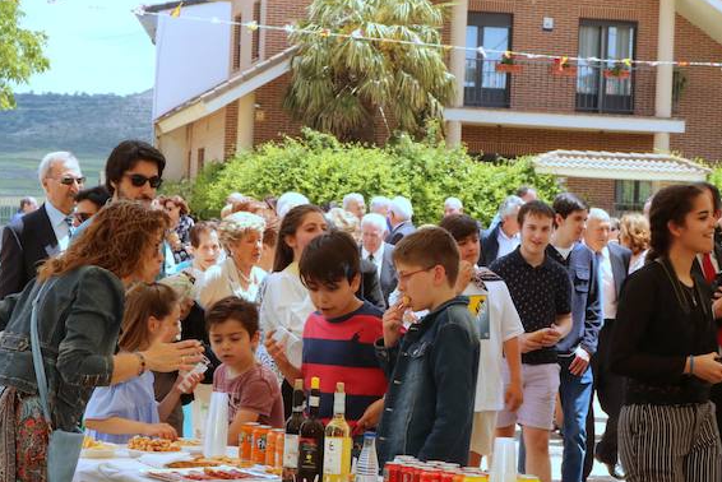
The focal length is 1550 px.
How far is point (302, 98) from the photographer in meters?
32.3

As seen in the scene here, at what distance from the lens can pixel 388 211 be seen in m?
16.2

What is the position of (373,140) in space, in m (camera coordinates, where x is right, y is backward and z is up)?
(0.26, -33.16, 2.14)

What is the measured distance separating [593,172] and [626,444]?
25.7m

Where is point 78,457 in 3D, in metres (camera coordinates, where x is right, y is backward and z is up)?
(-0.94, -5.17, -0.72)

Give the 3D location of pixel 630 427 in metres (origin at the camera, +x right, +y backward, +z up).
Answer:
(1.08, -6.19, -0.75)

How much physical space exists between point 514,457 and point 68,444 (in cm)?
148

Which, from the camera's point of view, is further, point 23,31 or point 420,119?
point 23,31

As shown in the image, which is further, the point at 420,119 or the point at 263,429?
the point at 420,119

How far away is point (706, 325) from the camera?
6.13 m

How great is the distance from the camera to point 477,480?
15.7ft

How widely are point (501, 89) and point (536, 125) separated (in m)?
1.19

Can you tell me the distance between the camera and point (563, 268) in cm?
949

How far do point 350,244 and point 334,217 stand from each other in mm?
5715

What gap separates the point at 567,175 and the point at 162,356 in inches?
1047

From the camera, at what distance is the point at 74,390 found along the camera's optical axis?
521cm

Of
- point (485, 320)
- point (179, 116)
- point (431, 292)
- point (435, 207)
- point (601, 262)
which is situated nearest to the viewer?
point (431, 292)

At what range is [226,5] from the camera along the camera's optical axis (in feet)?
137

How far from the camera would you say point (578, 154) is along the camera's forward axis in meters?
32.7

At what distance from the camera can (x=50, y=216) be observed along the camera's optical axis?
7411mm

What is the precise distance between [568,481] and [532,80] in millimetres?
25941

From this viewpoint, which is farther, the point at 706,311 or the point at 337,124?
the point at 337,124

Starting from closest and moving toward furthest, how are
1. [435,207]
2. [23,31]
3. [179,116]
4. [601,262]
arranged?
[601,262], [435,207], [179,116], [23,31]
